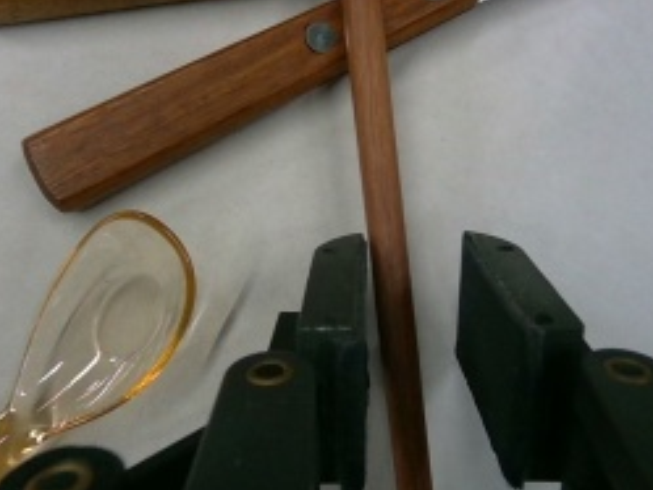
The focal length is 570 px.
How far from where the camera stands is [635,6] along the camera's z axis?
134 mm

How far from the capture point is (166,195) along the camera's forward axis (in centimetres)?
12.2

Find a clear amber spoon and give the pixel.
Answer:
(106, 320)

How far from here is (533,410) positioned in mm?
72

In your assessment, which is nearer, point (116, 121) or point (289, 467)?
point (289, 467)

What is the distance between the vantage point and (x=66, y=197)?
11.2 centimetres

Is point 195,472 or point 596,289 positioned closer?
point 195,472

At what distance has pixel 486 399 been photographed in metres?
0.085

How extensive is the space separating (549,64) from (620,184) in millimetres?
33

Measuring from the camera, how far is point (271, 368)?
70mm

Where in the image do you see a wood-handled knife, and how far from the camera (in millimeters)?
(205, 106), 115 millimeters

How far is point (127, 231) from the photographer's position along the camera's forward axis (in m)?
0.120

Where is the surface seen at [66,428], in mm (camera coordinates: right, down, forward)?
(-49, 35, 111)

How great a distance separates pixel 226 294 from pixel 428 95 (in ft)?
0.206

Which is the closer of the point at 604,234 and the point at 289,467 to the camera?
the point at 289,467

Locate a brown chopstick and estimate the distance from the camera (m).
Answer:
[376,124], 0.111 m

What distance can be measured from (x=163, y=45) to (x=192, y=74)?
0.067 feet

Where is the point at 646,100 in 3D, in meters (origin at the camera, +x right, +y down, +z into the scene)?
(0.075, -0.034, 0.128)

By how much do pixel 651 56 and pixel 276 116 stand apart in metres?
0.091

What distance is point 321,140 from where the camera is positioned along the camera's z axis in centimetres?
12.5
